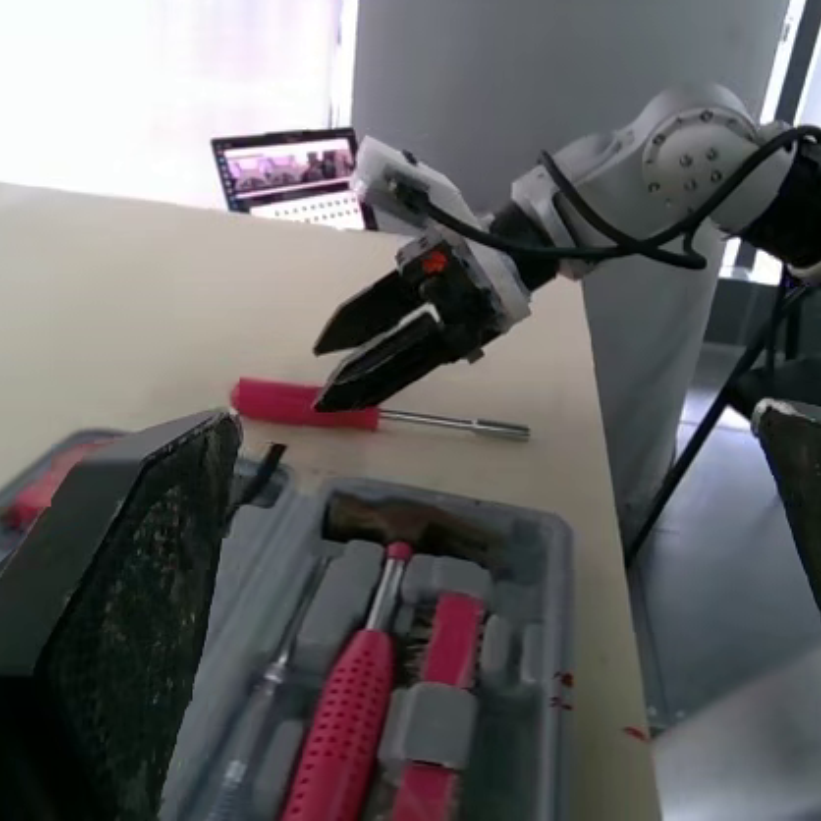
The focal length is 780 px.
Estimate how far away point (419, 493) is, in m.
0.345
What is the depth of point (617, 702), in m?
0.277
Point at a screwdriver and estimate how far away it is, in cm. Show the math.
Position in the image: (264, 399)
Endpoints: (230, 396), (529, 432)
Span in pixels = sqrt((529 - 230)^2 + (432 - 396)^2) = 301 px
True span ≈ 16.7 cm
Distance = focal length * true span / span in pixels = 780 * 16.7 / 301 = 43.3 cm
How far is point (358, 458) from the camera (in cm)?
39.9
